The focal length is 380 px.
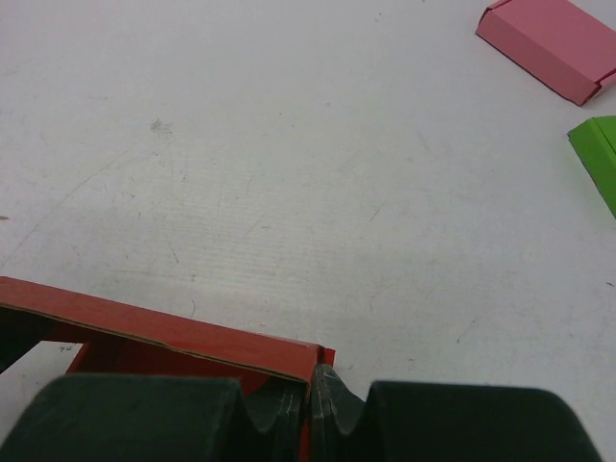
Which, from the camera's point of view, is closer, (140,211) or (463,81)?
(140,211)

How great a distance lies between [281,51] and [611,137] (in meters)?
0.28

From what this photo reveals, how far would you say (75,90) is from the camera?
323 millimetres

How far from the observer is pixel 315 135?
1.012 feet

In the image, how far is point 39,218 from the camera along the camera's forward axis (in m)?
0.26

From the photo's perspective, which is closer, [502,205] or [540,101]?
[502,205]

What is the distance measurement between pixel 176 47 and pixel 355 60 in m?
0.17

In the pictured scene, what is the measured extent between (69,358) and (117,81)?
236 mm

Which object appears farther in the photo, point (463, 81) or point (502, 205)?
point (463, 81)

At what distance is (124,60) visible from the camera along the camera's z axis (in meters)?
0.34

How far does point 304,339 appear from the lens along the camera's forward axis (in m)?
0.23

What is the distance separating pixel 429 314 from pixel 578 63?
274 mm

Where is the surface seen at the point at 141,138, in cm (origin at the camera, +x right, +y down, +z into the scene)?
(-13.1, -7.3, 30.0)

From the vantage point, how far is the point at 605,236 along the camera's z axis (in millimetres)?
273

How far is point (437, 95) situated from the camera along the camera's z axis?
0.34 meters

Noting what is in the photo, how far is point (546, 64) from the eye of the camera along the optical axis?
34.1 cm

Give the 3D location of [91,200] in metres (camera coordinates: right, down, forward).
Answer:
(-0.154, -0.021, 0.271)
